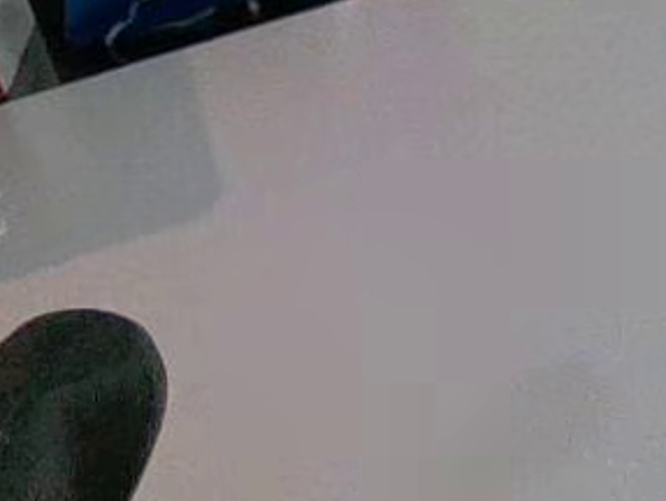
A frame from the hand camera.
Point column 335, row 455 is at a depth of 12.5 in.
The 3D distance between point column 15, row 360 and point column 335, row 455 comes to 9.6 in.
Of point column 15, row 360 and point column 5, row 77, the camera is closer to point column 15, row 360.
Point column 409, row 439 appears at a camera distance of 12.4 in.
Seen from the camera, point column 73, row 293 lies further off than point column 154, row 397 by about 15.1 in.
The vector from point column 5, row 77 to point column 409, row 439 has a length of 28.5 in.
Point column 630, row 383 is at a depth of 12.3 in.
